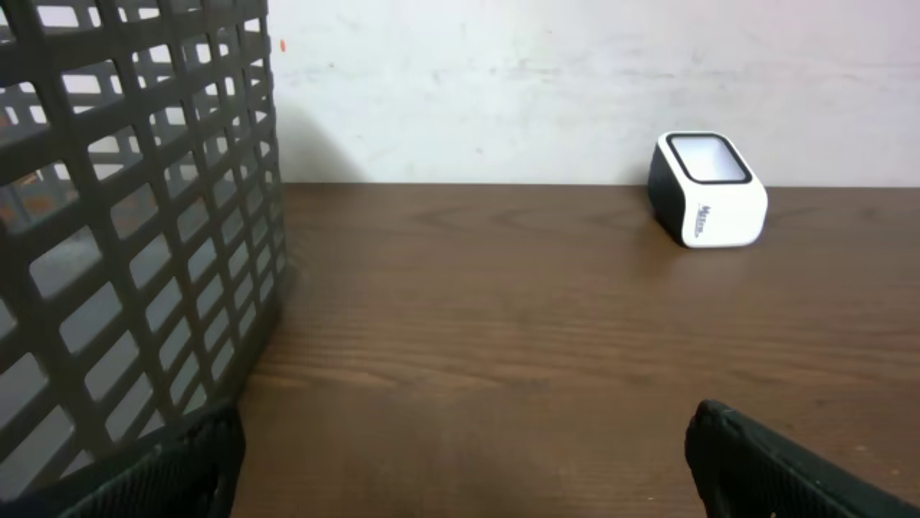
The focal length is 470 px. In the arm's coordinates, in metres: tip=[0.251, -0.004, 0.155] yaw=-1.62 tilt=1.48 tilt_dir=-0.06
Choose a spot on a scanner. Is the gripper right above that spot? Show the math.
Scanner: at (707, 192)
Spot straight below the gripper: below the image
Gap right in the image ≈ 0.240 m
Gap up in the image ≈ 0.352 m
Image right, in the arm's axes = (cos(yaw), sin(yaw)) = (cos(-1.62), sin(-1.62)) = (-0.049, -0.999)
Image up, in the arm's axes = (-sin(yaw), cos(yaw)) = (0.999, -0.049)
Move = gap right × image right + gap up × image up = 0.240 × (-0.049, -0.999) + 0.352 × (0.999, -0.049) = (0.340, -0.257) m
Target = tip + move = (0.251, -0.004) + (0.340, -0.257) = (0.591, -0.261) m
Length of the move = √(0.340² + (-0.257)²) = 0.426 m
Lined up (within 0.02 m)? 0.426 ≥ 0.02, so no
